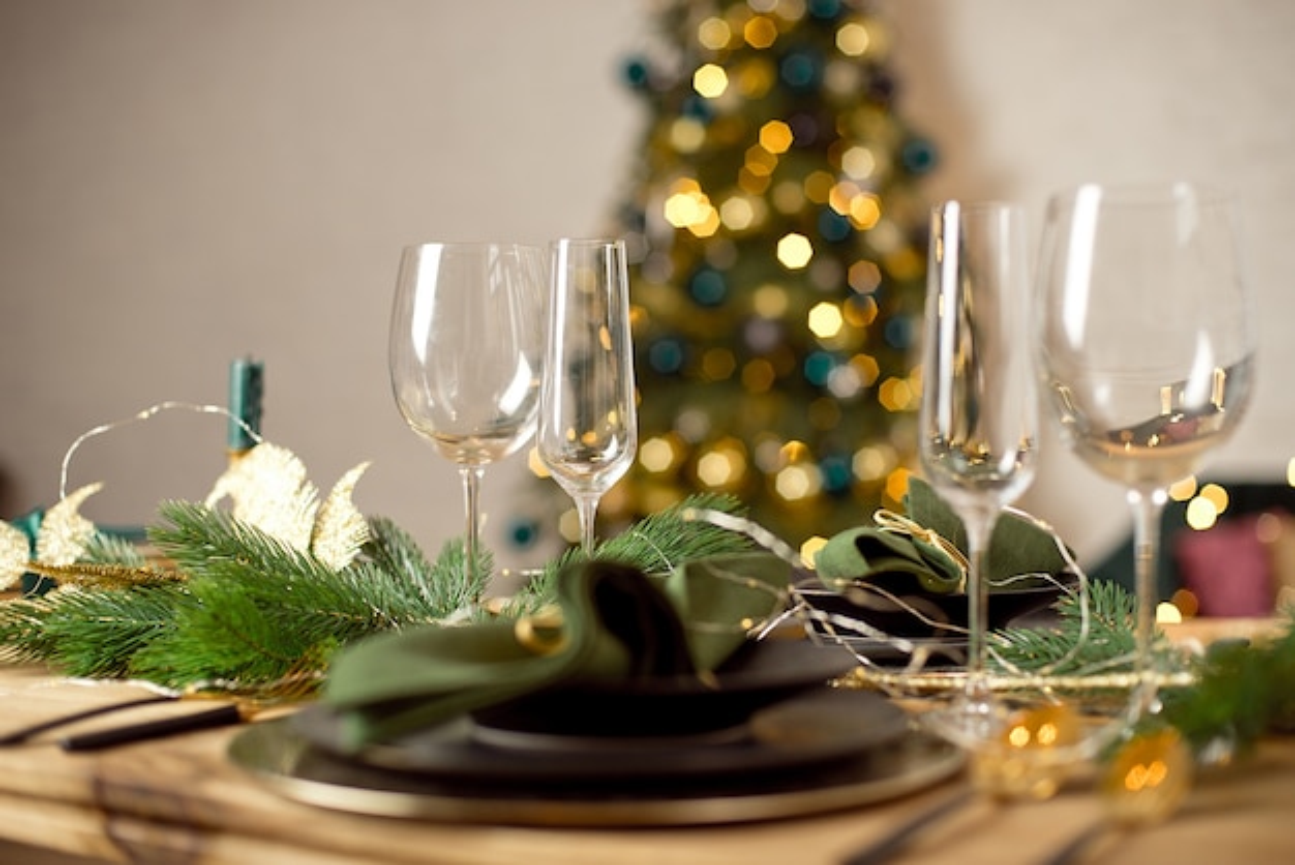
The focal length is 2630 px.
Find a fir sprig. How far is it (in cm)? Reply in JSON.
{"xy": [648, 547], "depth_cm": 147.2}
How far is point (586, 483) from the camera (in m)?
1.409
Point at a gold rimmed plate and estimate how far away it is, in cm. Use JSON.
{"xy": [603, 791], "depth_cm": 107.6}
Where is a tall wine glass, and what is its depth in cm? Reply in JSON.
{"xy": [977, 400], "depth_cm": 120.4}
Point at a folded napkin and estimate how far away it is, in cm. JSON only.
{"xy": [555, 644], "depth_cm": 118.2}
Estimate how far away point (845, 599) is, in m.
1.446
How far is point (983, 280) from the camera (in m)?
1.202
